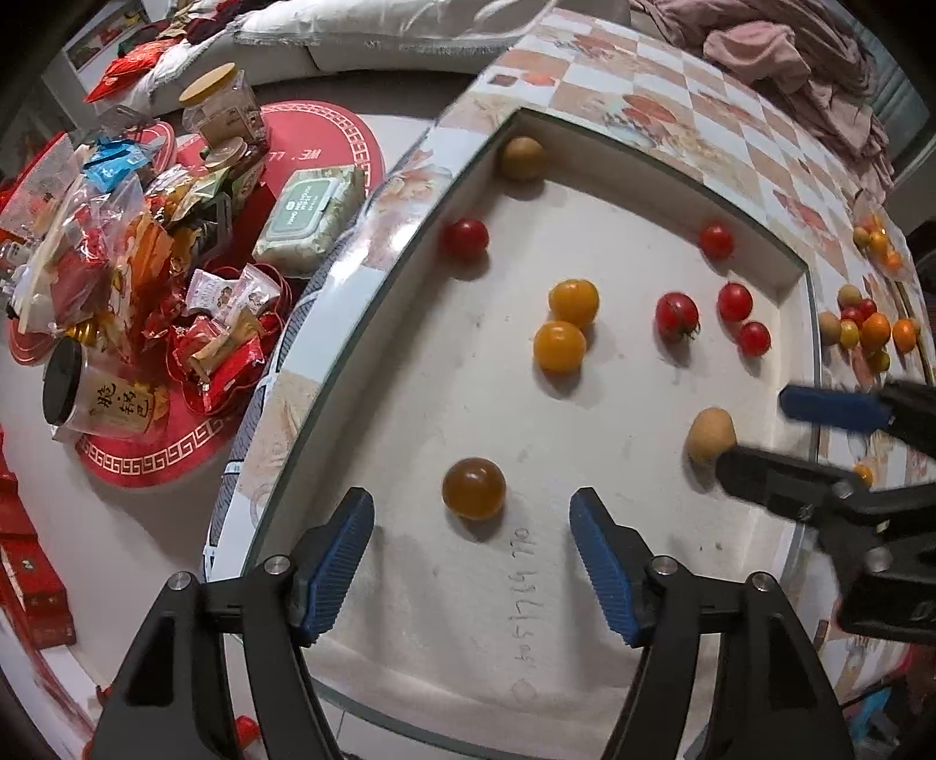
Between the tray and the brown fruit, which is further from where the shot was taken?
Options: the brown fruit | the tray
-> the tray
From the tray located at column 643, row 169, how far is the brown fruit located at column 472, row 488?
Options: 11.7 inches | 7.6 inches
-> 7.6 inches
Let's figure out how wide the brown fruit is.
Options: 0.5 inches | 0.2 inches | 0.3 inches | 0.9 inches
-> 0.9 inches
